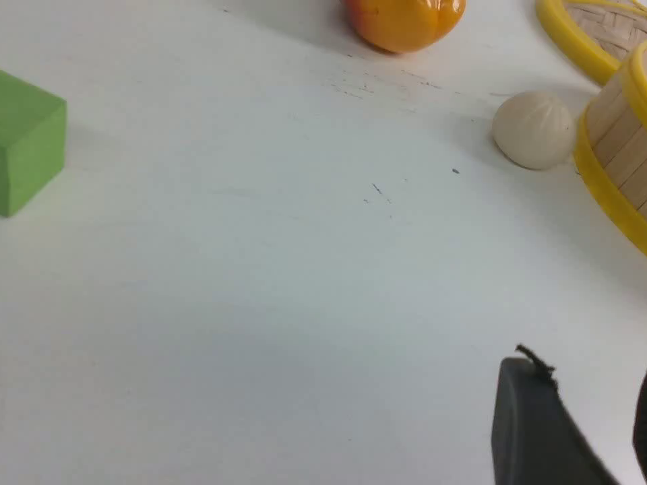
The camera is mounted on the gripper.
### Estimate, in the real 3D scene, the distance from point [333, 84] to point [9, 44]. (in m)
~0.166 m

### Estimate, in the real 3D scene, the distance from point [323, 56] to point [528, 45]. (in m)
~0.230 m

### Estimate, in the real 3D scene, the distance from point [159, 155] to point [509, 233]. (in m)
~0.183 m

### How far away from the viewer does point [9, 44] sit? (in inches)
Its depth is about 11.2 in.

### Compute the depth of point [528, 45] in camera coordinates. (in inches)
20.3 in.

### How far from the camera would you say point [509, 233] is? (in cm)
It's 32.4 cm away.

